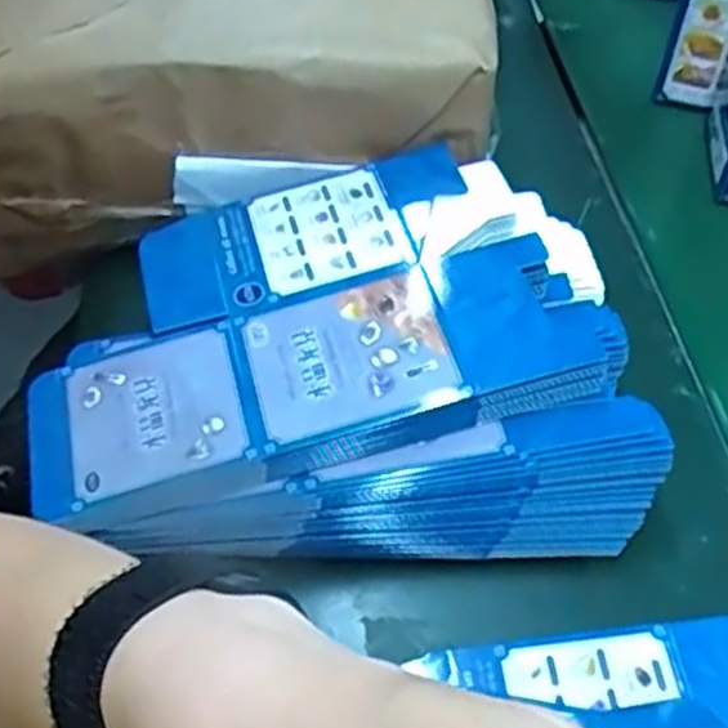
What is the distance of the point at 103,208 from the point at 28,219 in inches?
1.65

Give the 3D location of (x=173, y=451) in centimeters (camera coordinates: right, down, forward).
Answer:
(-7.8, 3.6, 38.7)

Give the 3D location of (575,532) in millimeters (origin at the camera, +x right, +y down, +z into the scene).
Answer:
(90, 72, 401)

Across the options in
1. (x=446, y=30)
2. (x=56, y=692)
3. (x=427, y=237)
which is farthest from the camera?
(x=446, y=30)

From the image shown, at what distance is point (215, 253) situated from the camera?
1.493 ft

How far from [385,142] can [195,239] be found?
0.355 feet

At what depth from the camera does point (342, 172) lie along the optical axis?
1.565 ft

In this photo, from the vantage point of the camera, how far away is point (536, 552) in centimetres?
40.7

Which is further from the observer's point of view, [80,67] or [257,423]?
[80,67]

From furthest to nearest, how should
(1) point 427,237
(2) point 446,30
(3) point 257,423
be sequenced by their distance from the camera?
1. (2) point 446,30
2. (1) point 427,237
3. (3) point 257,423

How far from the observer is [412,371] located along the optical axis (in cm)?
39.5

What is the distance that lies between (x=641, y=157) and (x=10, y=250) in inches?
15.49

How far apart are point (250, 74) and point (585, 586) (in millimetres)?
284

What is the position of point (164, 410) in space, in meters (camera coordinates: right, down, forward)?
(-0.085, 0.020, 0.401)

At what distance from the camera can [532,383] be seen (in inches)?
15.36

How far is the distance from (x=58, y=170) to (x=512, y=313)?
24.3 cm

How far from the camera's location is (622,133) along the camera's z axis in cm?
62.2

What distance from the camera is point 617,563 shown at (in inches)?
16.46

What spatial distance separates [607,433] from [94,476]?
0.21 m

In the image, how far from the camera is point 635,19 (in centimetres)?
69.3

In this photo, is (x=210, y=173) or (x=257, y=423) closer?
(x=257, y=423)

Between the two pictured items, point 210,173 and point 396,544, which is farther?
point 210,173

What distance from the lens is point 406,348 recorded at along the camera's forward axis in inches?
15.85
